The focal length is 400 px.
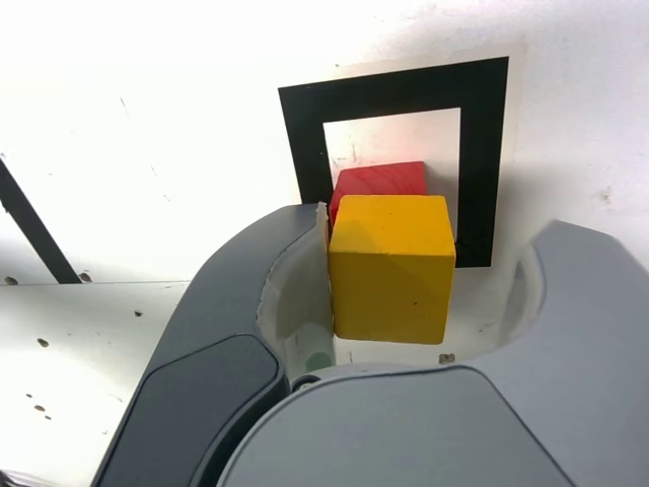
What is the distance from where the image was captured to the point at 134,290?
270 mm

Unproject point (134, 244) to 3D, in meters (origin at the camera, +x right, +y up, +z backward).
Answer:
(-0.116, 0.000, -0.245)

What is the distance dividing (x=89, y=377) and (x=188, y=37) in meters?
0.306

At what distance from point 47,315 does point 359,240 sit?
28.9 centimetres

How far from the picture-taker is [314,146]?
0.191 metres

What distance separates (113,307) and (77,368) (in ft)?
0.333

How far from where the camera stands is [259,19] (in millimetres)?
163

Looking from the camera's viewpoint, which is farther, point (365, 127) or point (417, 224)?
point (365, 127)

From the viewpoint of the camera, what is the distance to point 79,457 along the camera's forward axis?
1.458ft

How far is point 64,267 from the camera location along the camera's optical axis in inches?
10.51

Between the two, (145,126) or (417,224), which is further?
(145,126)

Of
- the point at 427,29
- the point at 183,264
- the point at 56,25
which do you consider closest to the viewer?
the point at 427,29

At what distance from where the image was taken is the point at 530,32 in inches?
5.97

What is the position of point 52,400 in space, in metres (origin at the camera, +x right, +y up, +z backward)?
(-0.259, -0.150, -0.377)

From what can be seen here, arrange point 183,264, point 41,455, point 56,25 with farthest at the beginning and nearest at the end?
1. point 41,455
2. point 183,264
3. point 56,25

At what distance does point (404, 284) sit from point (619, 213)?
136mm

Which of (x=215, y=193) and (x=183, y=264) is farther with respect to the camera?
(x=183, y=264)

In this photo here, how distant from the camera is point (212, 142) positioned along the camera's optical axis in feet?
0.649

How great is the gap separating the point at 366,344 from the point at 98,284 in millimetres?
188

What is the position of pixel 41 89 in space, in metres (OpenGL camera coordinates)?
(-0.140, 0.077, -0.196)

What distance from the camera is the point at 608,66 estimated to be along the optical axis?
154 millimetres

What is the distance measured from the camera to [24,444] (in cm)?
44.7
